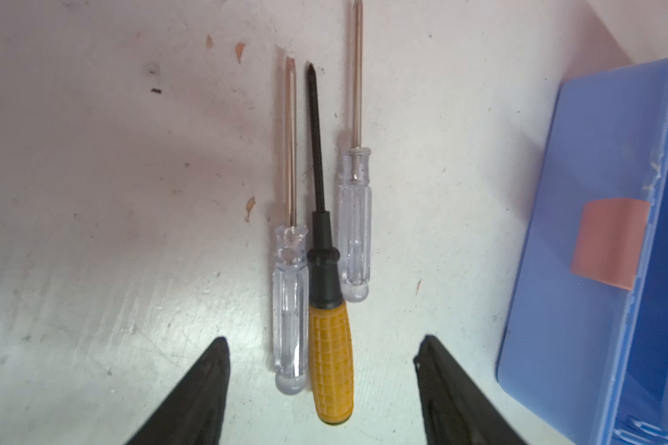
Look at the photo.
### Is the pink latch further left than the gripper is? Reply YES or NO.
NO

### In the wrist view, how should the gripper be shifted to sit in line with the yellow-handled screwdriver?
Right 1 centimeter, down 5 centimeters

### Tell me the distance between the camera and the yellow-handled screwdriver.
15 centimeters

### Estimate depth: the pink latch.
18 centimeters

